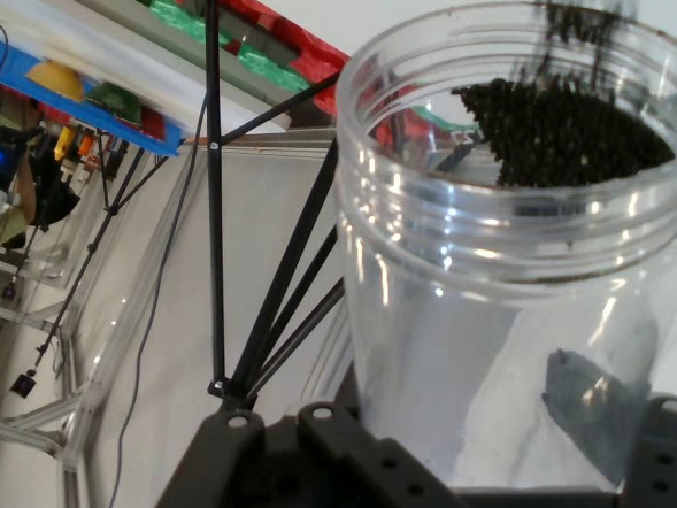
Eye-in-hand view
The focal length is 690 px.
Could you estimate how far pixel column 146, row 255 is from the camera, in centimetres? approximately 277.1cm
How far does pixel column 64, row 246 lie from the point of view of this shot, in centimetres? approximately 509.5cm
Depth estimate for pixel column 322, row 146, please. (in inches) approximately 58.4in
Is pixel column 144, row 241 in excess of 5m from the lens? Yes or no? no
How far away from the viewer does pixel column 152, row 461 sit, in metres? approximately 2.033m
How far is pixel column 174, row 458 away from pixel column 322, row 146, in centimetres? approximately 96.6cm
